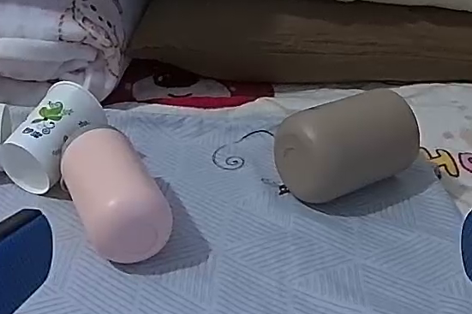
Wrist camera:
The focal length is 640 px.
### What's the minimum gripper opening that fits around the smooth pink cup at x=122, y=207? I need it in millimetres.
60 millimetres

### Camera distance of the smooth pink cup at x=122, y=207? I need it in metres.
0.424 metres

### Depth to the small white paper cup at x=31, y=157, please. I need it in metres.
0.490 metres

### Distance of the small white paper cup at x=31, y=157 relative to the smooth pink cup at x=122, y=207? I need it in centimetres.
11.4 centimetres

